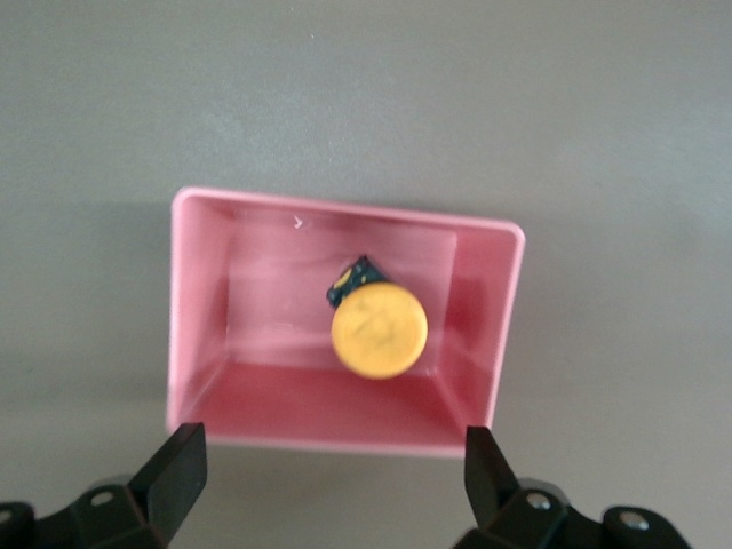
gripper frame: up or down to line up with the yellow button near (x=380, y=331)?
It's up in the gripper's frame.
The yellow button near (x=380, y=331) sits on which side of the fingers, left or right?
Right, judging by the image.
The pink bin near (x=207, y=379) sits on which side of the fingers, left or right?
Left, judging by the image.
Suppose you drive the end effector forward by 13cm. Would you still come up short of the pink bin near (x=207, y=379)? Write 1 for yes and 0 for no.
0
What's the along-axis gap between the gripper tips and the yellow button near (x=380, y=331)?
Roughly 0.5in.
